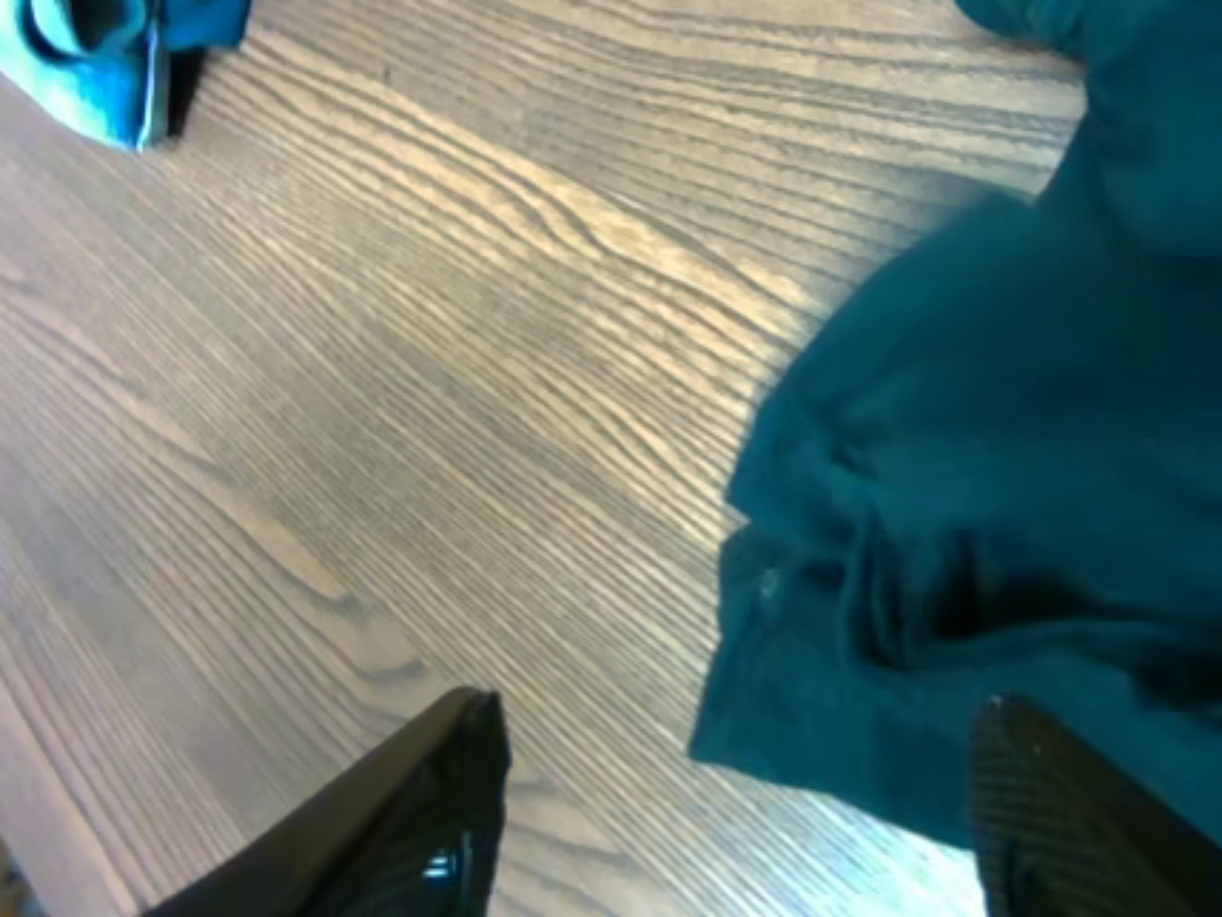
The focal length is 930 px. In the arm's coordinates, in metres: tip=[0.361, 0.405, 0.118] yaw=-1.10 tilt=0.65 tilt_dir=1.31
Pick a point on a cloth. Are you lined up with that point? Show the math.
Cloth: pixel (1192, 465)
Going straight down, the gripper lands at: (994, 570)
Offset right in the image ~ 0.036 m
Offset up in the image ~ 0.023 m
Image right, in the arm's axes = (cos(yaw), sin(yaw)) = (cos(-1.10), sin(-1.10)) = (0.454, -0.891)
Image up, in the arm's axes = (-sin(yaw), cos(yaw)) = (0.891, 0.454)
Move = offset right * image right + offset up * image up = 0.036 * (0.454, -0.891) + 0.023 * (0.891, 0.454) = (0.037, -0.022) m
Goal = tip + move = (0.361, 0.405) + (0.037, -0.022) = (0.398, 0.383) m
Distance to move = sqrt(0.037**2 + (-0.022)**2) = 0.043 m
Lined up (within 0.02 m)? 0.043 >= 0.02, so no
